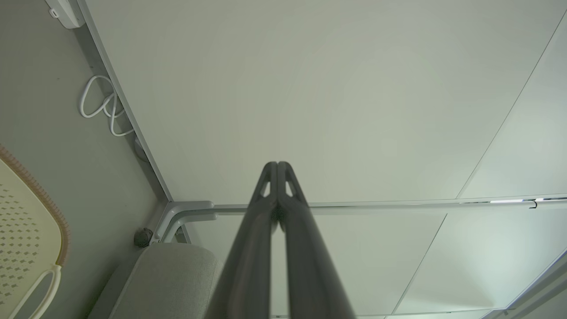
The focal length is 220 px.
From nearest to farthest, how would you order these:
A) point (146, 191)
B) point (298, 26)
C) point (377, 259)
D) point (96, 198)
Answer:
1. point (298, 26)
2. point (96, 198)
3. point (146, 191)
4. point (377, 259)

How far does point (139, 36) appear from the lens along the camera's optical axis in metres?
0.535

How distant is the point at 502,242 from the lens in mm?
1014

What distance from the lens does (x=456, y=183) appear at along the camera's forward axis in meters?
0.833

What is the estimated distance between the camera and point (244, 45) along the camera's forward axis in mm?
554

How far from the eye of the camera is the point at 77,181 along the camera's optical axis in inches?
21.54

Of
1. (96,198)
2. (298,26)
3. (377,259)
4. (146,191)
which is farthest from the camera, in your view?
(377,259)

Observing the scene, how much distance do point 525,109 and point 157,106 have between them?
3.761 ft

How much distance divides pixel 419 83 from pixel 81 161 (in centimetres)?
96.1

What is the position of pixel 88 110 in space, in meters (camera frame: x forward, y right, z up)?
(0.586, -0.550, 0.120)

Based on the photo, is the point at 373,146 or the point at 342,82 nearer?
the point at 342,82

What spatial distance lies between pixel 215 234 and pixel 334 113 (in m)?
0.789

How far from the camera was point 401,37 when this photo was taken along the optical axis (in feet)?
1.783

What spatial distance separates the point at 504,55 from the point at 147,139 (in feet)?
3.580

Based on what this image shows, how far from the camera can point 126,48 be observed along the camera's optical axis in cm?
55.1

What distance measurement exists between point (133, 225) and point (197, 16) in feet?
2.338

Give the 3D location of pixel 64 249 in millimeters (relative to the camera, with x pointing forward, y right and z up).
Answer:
(352, -382, -169)

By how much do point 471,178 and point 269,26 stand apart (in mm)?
910

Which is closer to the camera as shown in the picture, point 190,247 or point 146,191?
point 190,247

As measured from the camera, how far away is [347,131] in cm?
70.3

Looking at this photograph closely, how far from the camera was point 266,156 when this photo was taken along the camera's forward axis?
75.7cm

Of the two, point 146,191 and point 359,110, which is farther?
point 146,191

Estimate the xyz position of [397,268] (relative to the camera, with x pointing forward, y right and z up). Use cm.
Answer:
(115.2, 61.5, -63.1)
